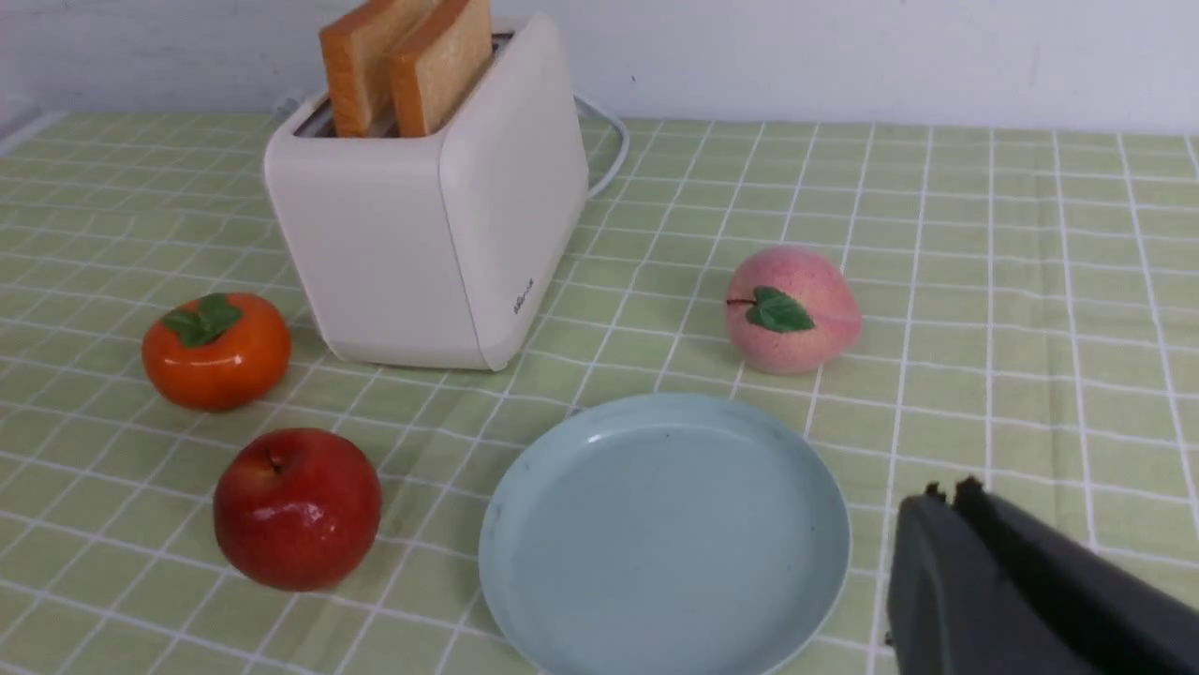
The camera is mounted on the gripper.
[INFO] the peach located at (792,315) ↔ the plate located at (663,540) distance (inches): 5.7
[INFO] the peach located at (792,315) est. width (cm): 7.5
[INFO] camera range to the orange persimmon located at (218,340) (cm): 54.1
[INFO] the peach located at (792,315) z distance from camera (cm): 47.9
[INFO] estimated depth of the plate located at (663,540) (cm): 44.4
